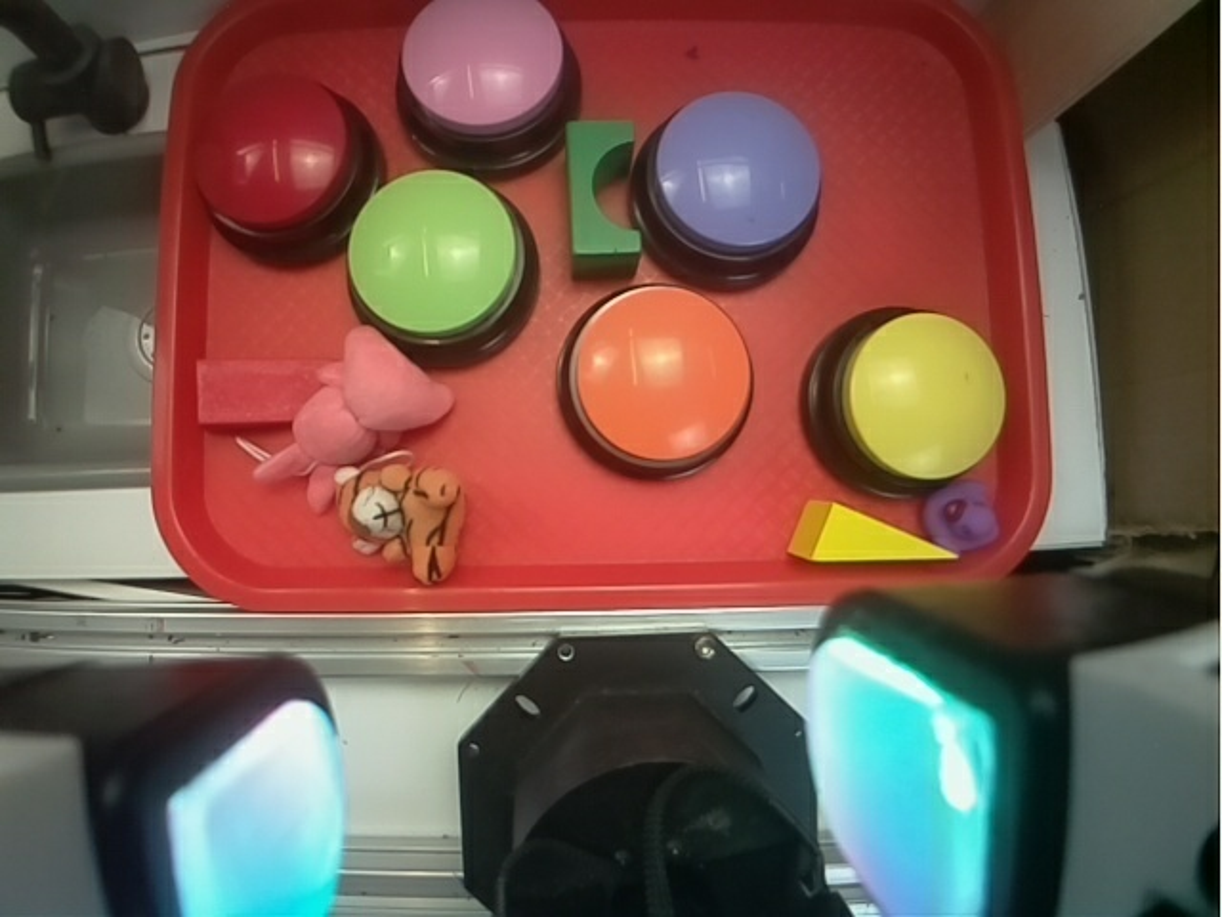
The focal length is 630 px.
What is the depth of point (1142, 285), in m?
0.270
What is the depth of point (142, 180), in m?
0.289
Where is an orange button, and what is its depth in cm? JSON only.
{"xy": [661, 375], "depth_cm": 25.4}
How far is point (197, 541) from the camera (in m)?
0.267
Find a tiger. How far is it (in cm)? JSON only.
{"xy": [407, 511], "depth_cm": 25.6}
